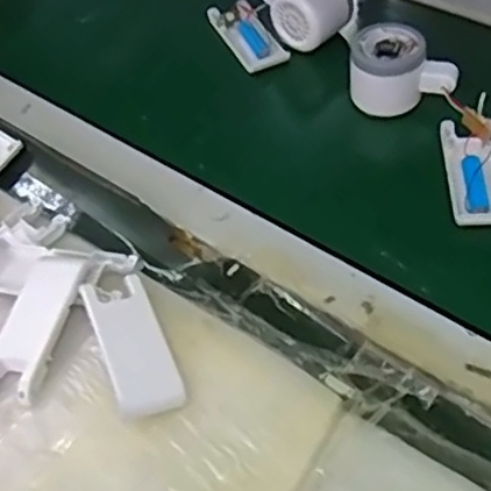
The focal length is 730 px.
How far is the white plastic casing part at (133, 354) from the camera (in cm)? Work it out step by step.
Opposite edges: (125, 275), (174, 410)
True size ≈ 8.7 cm
Size in the image = √((174 - 125)² + (410 - 275)²) = 144 px
Distance from the camera = focal length · true size / size in the image = 730 · 8.7 / 144 = 44.1 cm
